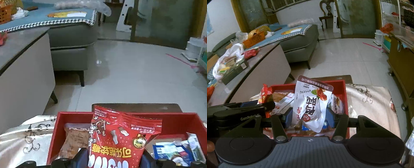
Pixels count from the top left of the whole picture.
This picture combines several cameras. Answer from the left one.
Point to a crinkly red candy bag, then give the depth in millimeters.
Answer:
(119, 154), 127 millimeters

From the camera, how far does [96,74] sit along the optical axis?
1.084 meters

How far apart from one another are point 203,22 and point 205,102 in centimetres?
98.1

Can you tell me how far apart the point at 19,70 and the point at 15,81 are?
3.8cm

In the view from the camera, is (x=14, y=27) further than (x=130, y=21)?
No

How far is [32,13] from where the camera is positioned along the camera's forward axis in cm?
101.8

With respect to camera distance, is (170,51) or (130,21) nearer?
(170,51)

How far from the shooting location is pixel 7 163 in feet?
0.778

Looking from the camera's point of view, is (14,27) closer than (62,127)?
No

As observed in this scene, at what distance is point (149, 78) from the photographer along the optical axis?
1.085 meters

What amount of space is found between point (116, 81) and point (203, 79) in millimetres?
754

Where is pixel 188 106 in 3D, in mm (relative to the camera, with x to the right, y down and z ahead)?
(503, 116, 841)

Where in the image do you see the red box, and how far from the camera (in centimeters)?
(199,131), 26.4 centimeters

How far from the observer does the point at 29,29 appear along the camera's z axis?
0.611 metres

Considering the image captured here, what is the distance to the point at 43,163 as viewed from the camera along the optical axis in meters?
0.256

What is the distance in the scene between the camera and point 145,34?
176.4 centimetres

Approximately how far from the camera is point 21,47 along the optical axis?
1.392 ft

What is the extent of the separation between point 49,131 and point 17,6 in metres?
1.028

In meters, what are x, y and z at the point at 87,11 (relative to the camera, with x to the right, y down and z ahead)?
(-0.100, -0.455, 0.904)
